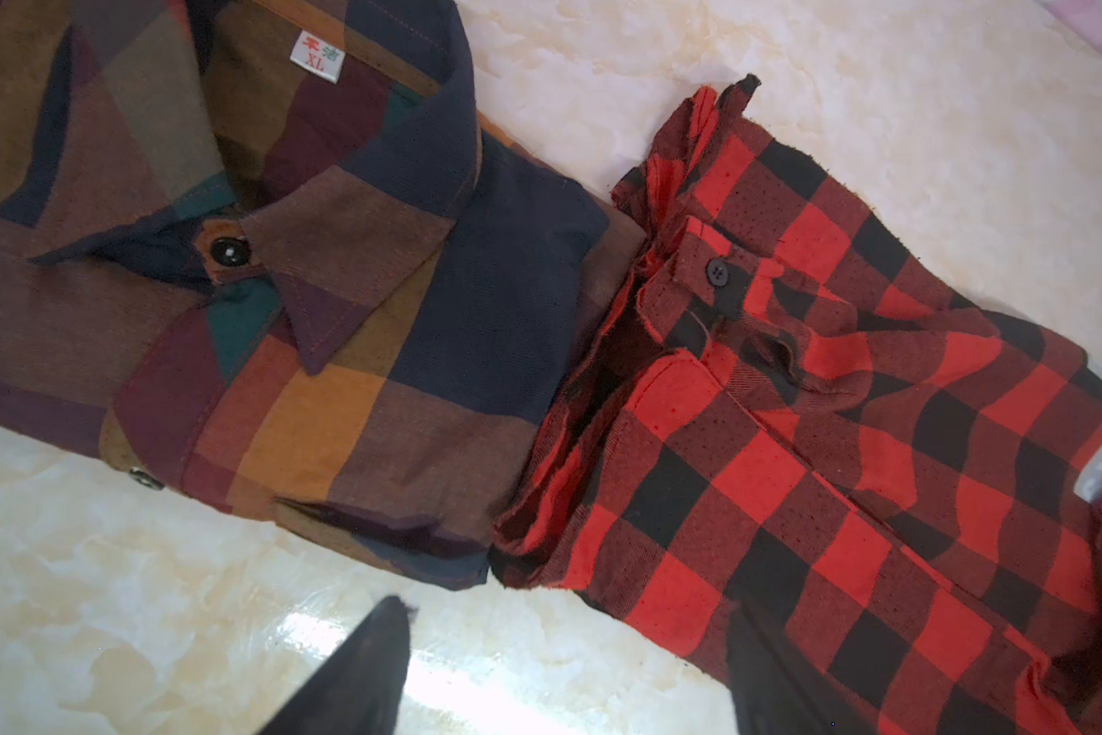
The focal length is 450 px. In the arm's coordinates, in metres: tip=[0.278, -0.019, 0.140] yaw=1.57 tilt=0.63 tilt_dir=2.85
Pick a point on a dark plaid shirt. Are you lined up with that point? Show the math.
Dark plaid shirt: at (328, 382)
Going straight down, the gripper lands at: (516, 542)
Offset right in the picture ≈ -0.074 m
Offset up in the picture ≈ 0.058 m
Picture right, in the arm's axes = (cos(yaw), sin(yaw)) = (cos(1.57), sin(1.57)) = (0.001, 1.000)
Picture up, in the arm's axes = (-sin(yaw), cos(yaw)) = (-1.000, 0.001)
Move = offset right × picture right + offset up × picture up = -0.074 × (0.001, 1.000) + 0.058 × (-1.000, 0.001) = (-0.058, -0.074) m
Target = tip + move = (0.278, -0.019) + (-0.058, -0.074) = (0.220, -0.093) m
Distance to move = √((-0.058)² + (-0.074)²) = 0.094 m
Lined up (within 0.02 m)? 0.094 ≥ 0.02, so no
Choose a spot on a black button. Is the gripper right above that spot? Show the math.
Black button: at (229, 251)
Going straight down, the gripper lands at: (516, 542)
Offset right in the picture ≈ -0.110 m
Offset up in the picture ≈ 0.104 m
Picture right, in the arm's axes = (cos(yaw), sin(yaw)) = (cos(1.57), sin(1.57)) = (0.001, 1.000)
Picture up, in the arm's axes = (-sin(yaw), cos(yaw)) = (-1.000, 0.001)
Move = offset right × picture right + offset up × picture up = -0.110 × (0.001, 1.000) + 0.104 × (-1.000, 0.001) = (-0.104, -0.110) m
Target = tip + move = (0.278, -0.019) + (-0.104, -0.110) = (0.174, -0.129) m
Distance to move = √((-0.104)² + (-0.110)²) = 0.151 m
Lined up (within 0.02 m)? 0.151 ≥ 0.02, so no
